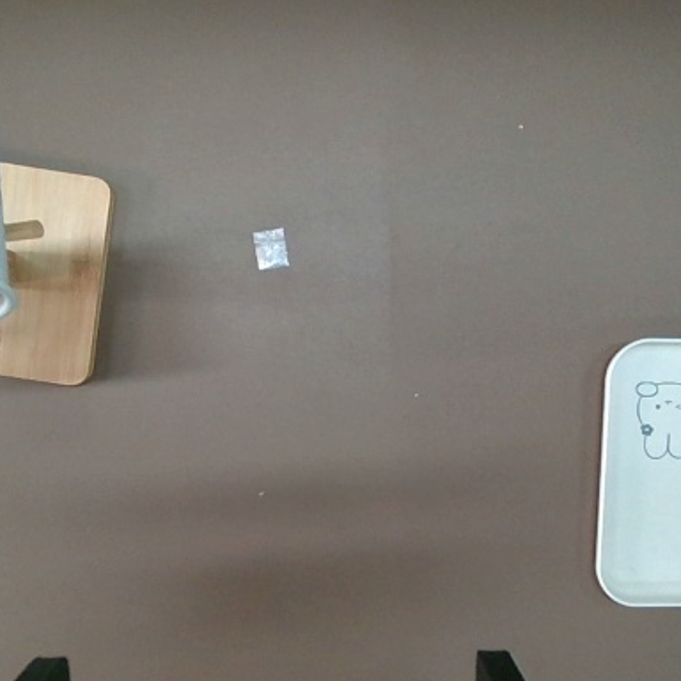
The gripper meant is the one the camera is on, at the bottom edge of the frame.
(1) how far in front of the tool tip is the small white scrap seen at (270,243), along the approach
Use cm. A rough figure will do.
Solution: It's 39 cm.
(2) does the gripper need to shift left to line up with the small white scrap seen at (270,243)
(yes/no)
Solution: yes
